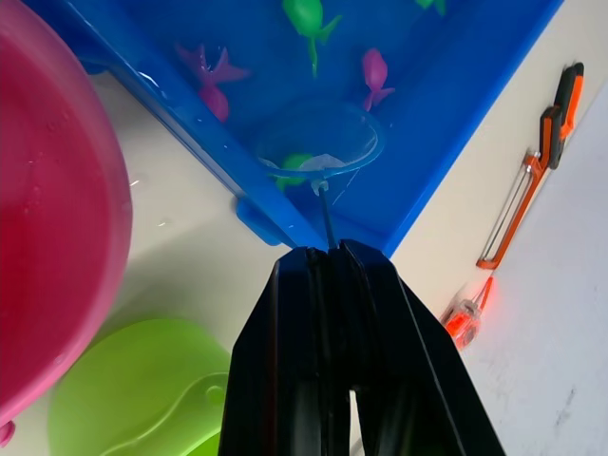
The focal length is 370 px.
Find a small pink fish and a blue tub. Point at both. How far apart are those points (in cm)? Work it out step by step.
Small pink fish: pixel (374, 66), depth ≈ 22.2 cm
Blue tub: pixel (454, 47), depth ≈ 24.3 cm
Offset across the image ≈ 6.1 cm
Depth offset = 24.3 − 22.2 = 2.1 cm
Total distance = √(offset across the image² + depth offset²) = √(6.1² + 2.1²) = 6.5 cm
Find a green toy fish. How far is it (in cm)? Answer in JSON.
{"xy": [305, 13], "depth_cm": 17.6}
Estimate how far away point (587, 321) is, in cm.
52.2
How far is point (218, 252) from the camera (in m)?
0.214
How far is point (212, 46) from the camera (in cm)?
16.1
